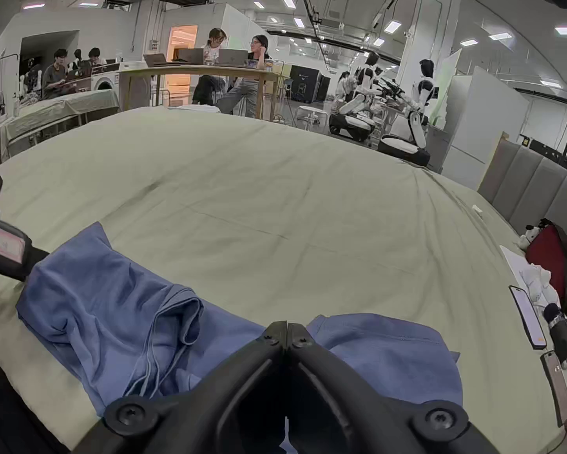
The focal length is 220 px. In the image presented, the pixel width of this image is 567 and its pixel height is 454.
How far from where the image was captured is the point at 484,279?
31.4 cm

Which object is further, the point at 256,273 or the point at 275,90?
the point at 275,90

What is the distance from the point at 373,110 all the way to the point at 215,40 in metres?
3.196

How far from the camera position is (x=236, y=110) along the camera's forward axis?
95.39 inches

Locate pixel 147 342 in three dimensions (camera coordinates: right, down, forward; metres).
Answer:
(-0.105, 0.088, 0.136)

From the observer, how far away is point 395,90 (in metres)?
2.107

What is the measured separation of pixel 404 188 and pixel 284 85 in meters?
7.291

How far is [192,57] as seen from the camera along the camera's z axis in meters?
1.713

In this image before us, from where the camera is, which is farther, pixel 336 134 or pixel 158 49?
pixel 158 49

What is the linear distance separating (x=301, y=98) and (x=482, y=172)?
667.1 cm

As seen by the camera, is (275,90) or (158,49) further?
(158,49)

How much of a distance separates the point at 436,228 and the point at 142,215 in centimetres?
58.6

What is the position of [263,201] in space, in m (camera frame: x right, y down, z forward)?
(-0.036, -0.046, 0.390)

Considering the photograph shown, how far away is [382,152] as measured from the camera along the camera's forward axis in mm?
2637

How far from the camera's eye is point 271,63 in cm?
187.9

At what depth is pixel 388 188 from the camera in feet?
1.863

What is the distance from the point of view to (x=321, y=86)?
746.0 centimetres

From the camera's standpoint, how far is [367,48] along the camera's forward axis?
603.5cm

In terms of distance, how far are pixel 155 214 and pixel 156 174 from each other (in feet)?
0.495

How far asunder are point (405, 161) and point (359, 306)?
94.1 centimetres

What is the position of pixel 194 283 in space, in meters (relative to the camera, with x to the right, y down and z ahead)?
(-0.097, 0.062, 0.228)

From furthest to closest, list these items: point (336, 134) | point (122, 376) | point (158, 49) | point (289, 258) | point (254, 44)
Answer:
point (158, 49)
point (336, 134)
point (254, 44)
point (289, 258)
point (122, 376)

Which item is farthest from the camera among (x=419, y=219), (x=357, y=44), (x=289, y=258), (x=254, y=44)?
(x=357, y=44)
